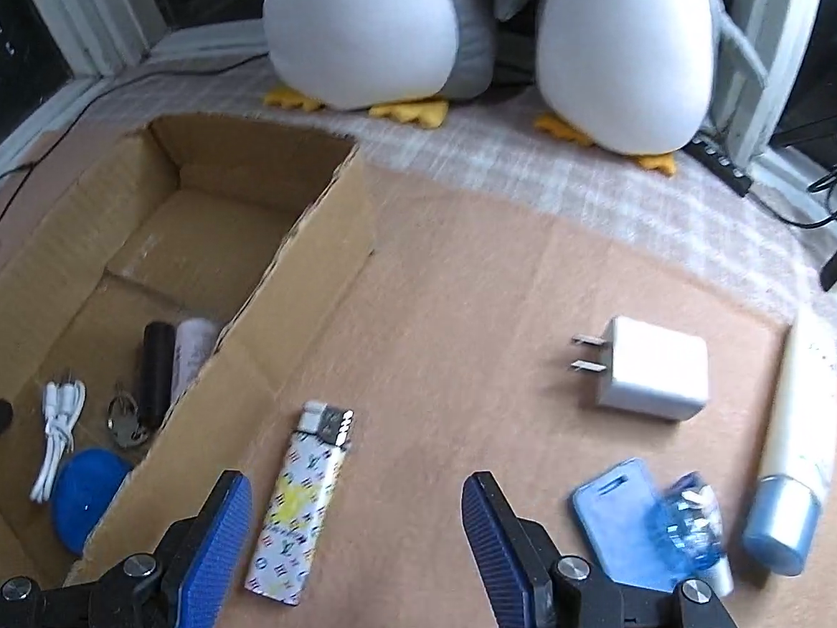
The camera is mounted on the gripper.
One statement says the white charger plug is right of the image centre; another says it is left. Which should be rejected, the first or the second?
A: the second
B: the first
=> A
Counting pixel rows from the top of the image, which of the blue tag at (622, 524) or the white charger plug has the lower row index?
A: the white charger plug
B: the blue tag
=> A
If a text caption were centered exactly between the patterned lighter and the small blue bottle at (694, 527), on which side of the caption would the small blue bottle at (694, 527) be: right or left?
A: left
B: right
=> B
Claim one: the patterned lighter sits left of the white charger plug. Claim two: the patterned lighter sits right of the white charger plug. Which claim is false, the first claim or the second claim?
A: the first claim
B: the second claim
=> B
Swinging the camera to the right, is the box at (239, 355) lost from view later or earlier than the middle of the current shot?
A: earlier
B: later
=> A
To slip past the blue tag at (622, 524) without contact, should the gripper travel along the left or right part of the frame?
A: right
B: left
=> B
